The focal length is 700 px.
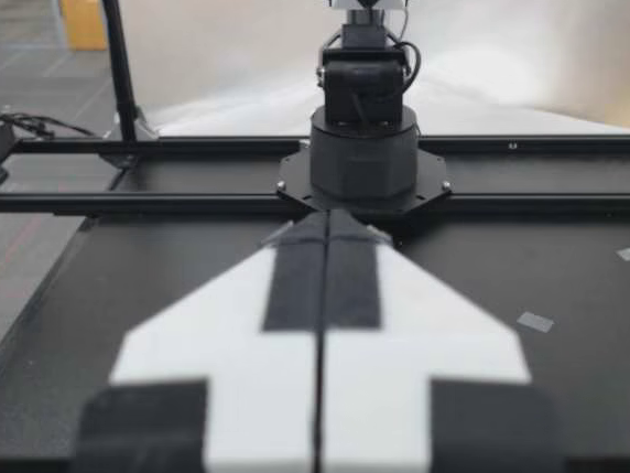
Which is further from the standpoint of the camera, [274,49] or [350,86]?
[274,49]

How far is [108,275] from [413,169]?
1.116 feet

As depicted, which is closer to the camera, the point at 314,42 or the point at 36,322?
the point at 36,322

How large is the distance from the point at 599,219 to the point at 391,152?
25.1cm

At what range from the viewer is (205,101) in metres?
1.038

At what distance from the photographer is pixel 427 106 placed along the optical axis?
1054 millimetres

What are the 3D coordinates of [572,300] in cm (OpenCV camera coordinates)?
(23.7, 5.9, 64.6)

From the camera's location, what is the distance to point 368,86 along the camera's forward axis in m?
0.691

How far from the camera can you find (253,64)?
1.024m

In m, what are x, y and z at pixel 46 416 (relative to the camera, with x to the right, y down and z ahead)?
(-0.204, 0.137, 0.534)

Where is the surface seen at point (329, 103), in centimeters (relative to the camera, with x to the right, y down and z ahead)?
(1.5, -13.7, 72.0)

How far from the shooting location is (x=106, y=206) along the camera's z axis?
0.837 metres

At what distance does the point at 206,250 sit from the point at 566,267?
0.368 meters

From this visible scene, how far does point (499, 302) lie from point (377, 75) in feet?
0.807

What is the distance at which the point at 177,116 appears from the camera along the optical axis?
1038 mm

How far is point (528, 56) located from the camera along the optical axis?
3.326 ft

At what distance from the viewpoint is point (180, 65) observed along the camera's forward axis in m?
1.001

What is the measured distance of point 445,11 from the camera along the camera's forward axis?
100.3cm

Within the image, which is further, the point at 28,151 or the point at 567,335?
the point at 28,151

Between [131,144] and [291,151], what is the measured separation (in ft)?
0.732

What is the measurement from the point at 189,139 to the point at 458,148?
368mm
